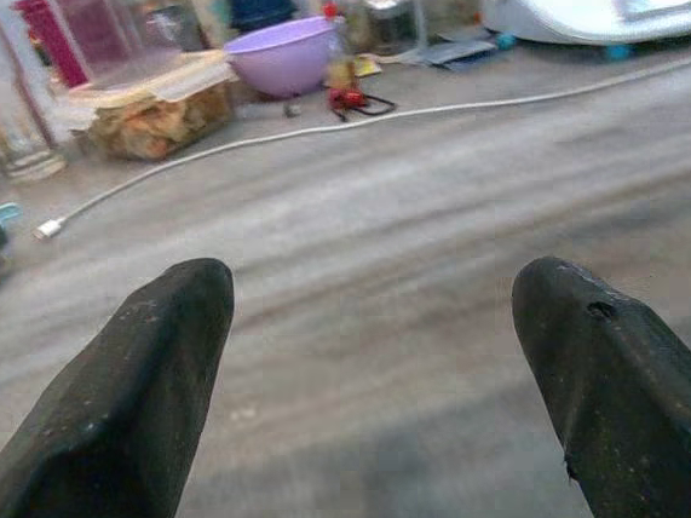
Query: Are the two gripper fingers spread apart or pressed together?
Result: The two gripper fingers are spread apart.
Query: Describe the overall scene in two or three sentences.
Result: Two dark gripper fingers reach in from the bottom corners over a grey, streaked tabletop that is mostly clear in the middle. Along the back are various household items, including a purple bowl, a clear container with brownish contents and a white object at the right. A white cable runs across the table in front of them.
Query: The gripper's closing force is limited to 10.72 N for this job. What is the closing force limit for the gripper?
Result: 10.72 N
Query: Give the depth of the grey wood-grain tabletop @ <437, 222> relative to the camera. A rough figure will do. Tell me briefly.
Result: 0.25 m or so.
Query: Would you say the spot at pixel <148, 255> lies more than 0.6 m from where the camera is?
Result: No
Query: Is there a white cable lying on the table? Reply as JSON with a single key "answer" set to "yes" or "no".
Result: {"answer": "yes"}
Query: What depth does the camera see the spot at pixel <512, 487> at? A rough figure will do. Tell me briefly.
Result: Looks like 0.14 m.
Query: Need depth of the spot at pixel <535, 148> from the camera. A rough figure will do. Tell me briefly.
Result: Roughly 0.30 m from the viewpoint.
